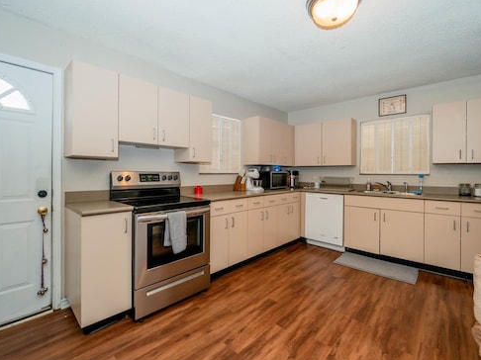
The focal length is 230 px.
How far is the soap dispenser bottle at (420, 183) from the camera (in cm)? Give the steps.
Endpoints: (423, 174), (416, 194)
Real size ~ 31.8 cm
Size in pixels = sqrt((423 - 416)**2 + (194 - 174)**2) = 21 px
Distance = focal length * real size / size in pixels = 230 * 31.8 / 21 = 348.3 cm
